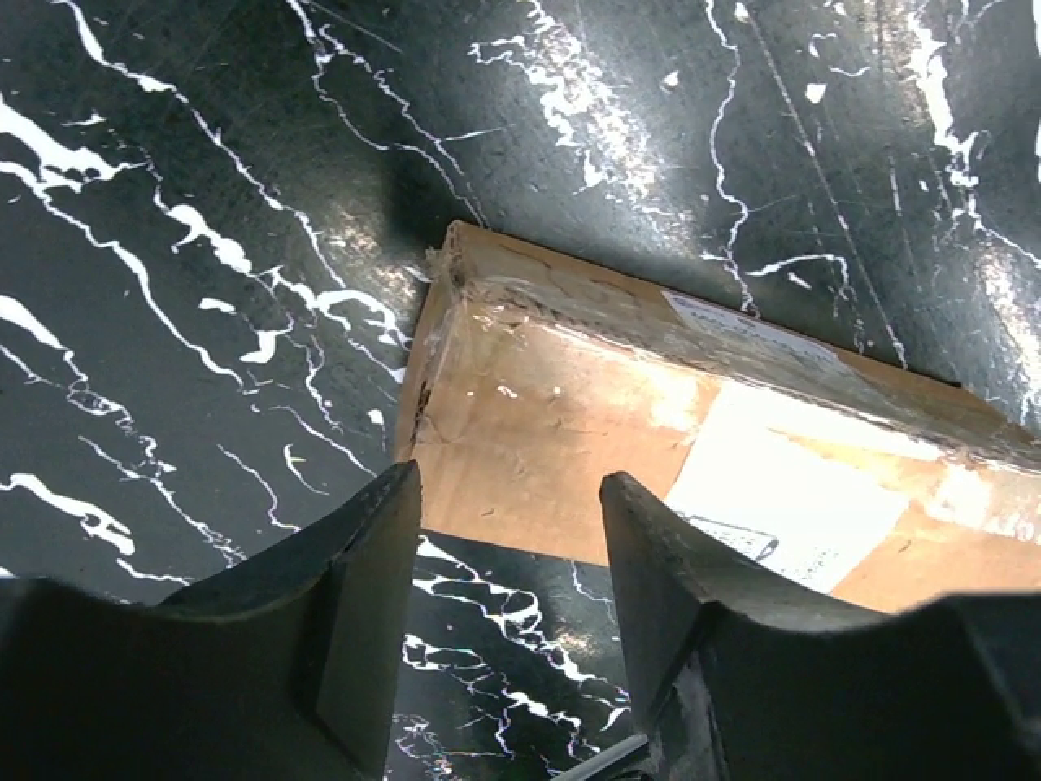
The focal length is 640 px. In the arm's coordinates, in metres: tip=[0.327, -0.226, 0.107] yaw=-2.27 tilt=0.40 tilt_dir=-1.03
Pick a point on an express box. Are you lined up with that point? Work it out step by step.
Express box: pixel (553, 407)
Where the gripper would land: (506, 438)
Error right in the picture ≈ 0.012 m
Error up in the picture ≈ 0.009 m
Picture right, in the arm's axes = (cos(yaw), sin(yaw)) = (cos(-2.27), sin(-2.27)) = (-0.644, -0.765)
Picture up, in the arm's axes = (-sin(yaw), cos(yaw)) = (0.765, -0.644)
Move = error right · picture right + error up · picture up = 0.012 · (-0.644, -0.765) + 0.009 · (0.765, -0.644) = (-0.001, -0.015) m
Goal = tip + move = (0.327, -0.226) + (-0.001, -0.015) = (0.326, -0.241) m
Distance to move = √((-0.001)² + (-0.015)²) = 0.015 m
Lined up (within 0.02 m)? 0.015 < 0.02, so yes
